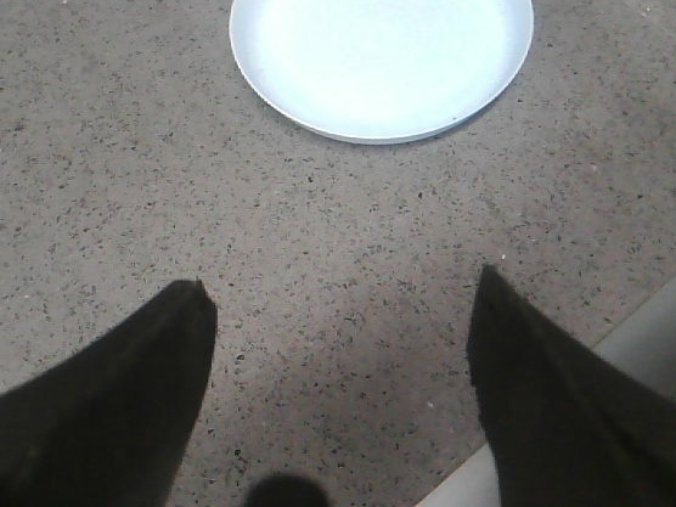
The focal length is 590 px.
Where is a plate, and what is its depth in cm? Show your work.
Pixel: (377, 33)
Edge pixels: (230, 33), (531, 33)
Size in the image = 531 − 230 = 301 px
True size ≈ 18.0 cm
Depth = focal length × true size ÷ size in the image = 590 × 18.0 ÷ 301 = 35.3 cm
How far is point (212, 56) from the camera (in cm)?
38.2
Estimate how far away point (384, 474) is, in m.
0.261
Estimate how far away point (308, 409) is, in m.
0.276
